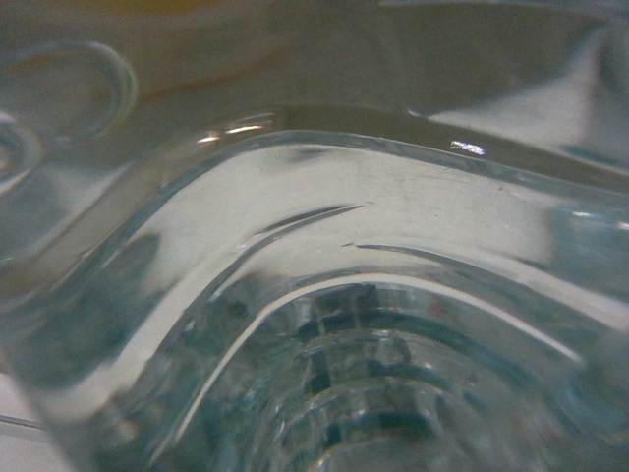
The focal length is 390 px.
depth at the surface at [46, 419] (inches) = 7
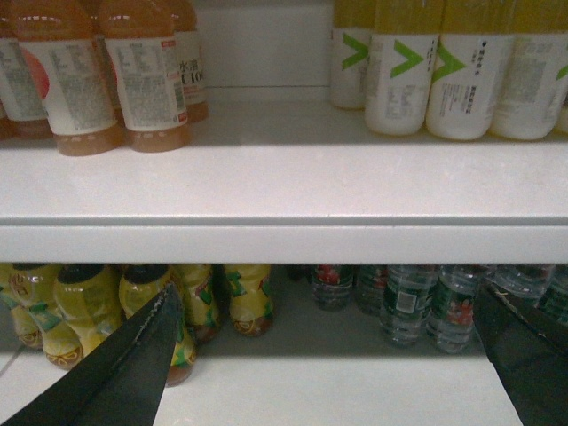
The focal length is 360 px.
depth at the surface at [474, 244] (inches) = 10
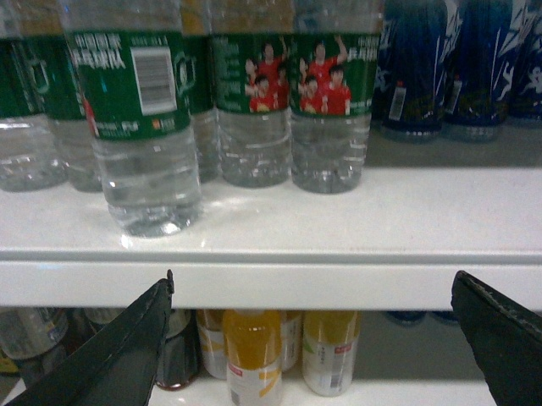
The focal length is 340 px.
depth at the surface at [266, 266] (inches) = 8
